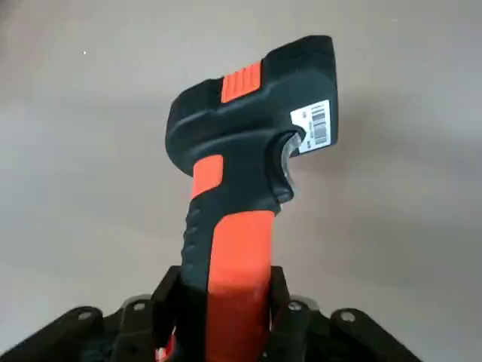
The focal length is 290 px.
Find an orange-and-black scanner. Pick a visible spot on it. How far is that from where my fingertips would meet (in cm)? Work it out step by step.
Where the fingertips would meet: pixel (226, 280), depth ≈ 15.6 cm
Orange-and-black scanner: pixel (236, 126), depth ≈ 13.8 cm
Forward = object depth - fingertip depth = 13.8 - 15.6 = -1.8 cm
Right of the fingertips ≈ 0.6 cm
Down from the fingertips ≈ -7.8 cm
Distance = sqrt(forward^2 + right^2 + down^2) = sqrt((-1.8)^2 + 0.6^2 + (-7.8)^2) = 8.0 cm
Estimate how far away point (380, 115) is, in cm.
28.8
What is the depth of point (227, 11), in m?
0.300
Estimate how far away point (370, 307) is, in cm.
33.7
